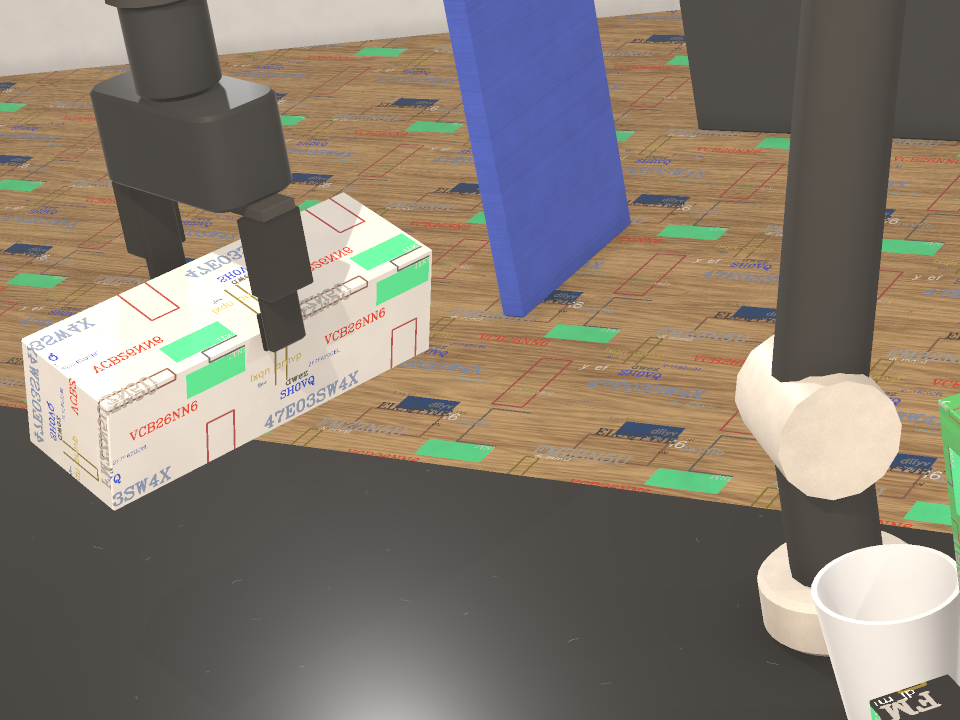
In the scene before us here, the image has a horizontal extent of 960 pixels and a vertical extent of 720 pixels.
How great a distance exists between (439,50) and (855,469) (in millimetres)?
3621

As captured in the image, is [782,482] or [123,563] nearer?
[782,482]

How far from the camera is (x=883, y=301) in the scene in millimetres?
3532

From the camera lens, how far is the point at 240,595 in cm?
160.0

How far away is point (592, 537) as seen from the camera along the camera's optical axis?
5.202 feet

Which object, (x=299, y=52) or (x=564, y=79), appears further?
(x=299, y=52)

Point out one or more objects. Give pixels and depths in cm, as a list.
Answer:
- box (207, 360): 123.6 cm

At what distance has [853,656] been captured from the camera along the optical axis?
127.9 cm

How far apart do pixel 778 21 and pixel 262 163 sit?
9.724ft

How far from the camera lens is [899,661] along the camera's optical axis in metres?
1.27

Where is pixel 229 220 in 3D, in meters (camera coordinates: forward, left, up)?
(4.282, 0.433, 0.241)

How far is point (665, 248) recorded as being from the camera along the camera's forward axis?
383.9 cm

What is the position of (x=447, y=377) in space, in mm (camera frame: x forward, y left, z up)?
(3564, 47, -25)

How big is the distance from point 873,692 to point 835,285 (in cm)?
21.9

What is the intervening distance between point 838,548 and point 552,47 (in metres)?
2.37

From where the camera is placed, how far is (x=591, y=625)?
149.1 cm

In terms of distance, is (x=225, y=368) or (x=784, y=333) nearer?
(x=225, y=368)

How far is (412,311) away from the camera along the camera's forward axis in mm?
1333
